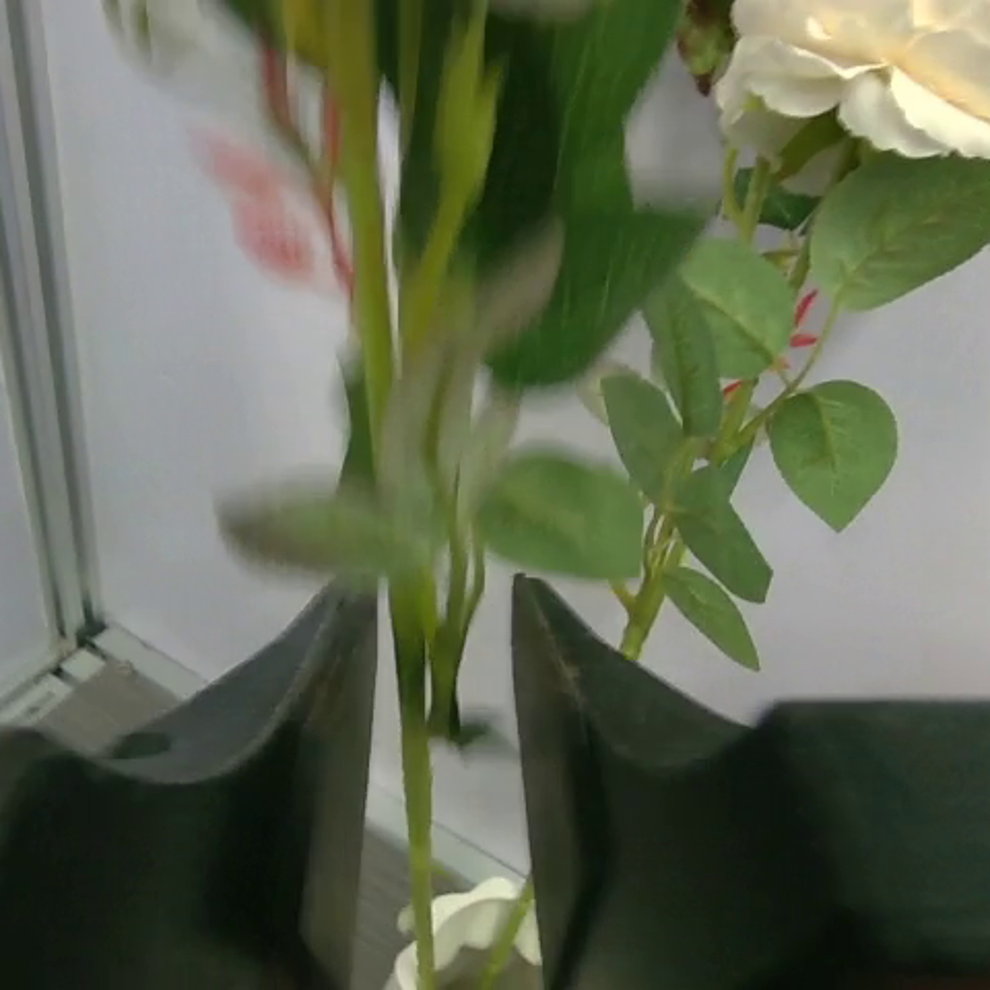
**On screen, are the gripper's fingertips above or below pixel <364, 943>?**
The gripper's fingertips appear above pixel <364, 943> in the image.

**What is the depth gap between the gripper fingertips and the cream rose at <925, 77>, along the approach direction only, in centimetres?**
Looks like 8.8 centimetres.

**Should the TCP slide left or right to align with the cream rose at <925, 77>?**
Right, judging by the image.

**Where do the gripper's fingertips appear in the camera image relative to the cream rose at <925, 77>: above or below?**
The gripper's fingertips appear below the cream rose at <925, 77> in the camera image.

